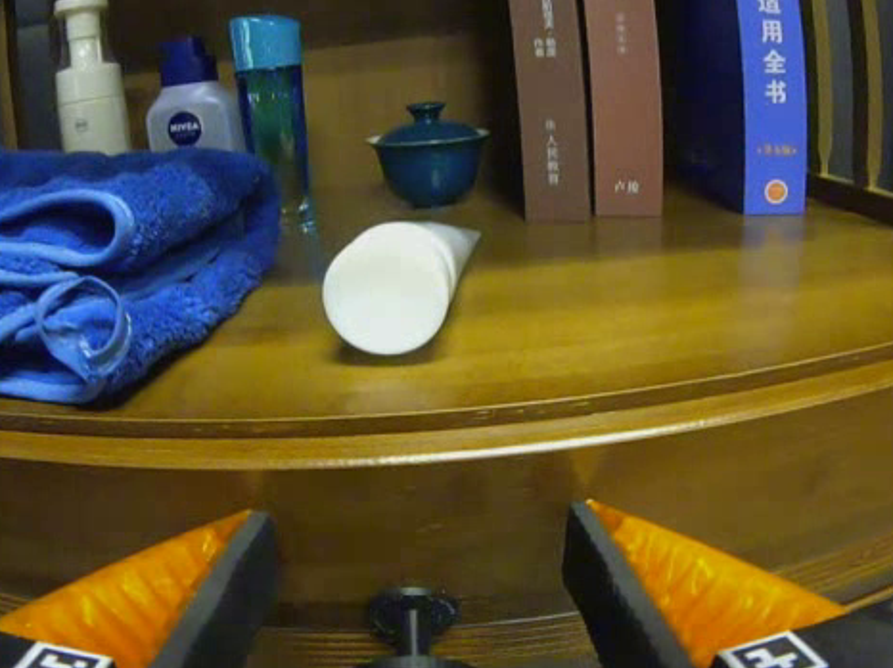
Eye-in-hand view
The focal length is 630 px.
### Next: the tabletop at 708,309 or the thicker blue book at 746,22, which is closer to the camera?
The tabletop.

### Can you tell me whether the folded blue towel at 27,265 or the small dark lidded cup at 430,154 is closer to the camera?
The folded blue towel.

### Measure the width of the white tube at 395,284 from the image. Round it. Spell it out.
Four centimetres.

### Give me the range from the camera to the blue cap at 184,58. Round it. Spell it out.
Thirty-five centimetres.

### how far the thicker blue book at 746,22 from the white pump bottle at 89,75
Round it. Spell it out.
Thirty-seven centimetres.

